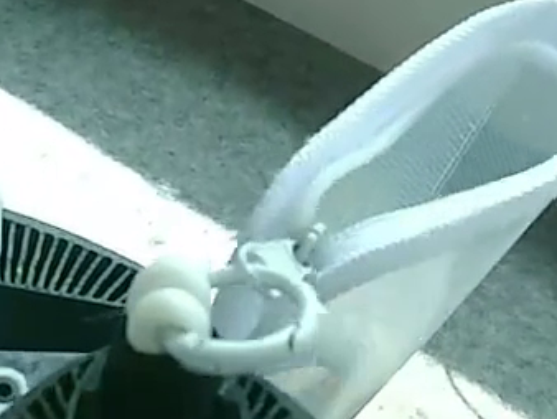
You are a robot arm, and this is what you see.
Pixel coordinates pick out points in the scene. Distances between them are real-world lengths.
- distance the point at (447, 20) to the point at (116, 225): 10.3 inches
- distance the point at (159, 5) to the point at (18, 5): 3.8 inches
- distance the point at (279, 126) to the point at (170, 268): 14.4 inches
- farther from viewpoint the point at (447, 20) vs the point at (116, 225): the point at (447, 20)
- the point at (9, 152) depth (from camera): 15.8 inches
- range delta the point at (159, 5) minus the point at (170, 268): 16.4 inches
- the point at (279, 126) depth from viewpoint: 18.6 inches
